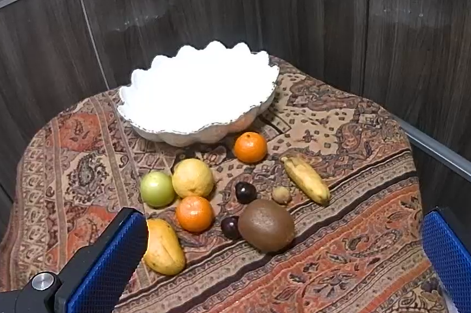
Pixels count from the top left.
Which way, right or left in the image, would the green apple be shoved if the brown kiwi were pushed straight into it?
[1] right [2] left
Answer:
[2]
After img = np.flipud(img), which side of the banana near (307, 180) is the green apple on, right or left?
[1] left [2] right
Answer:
[1]
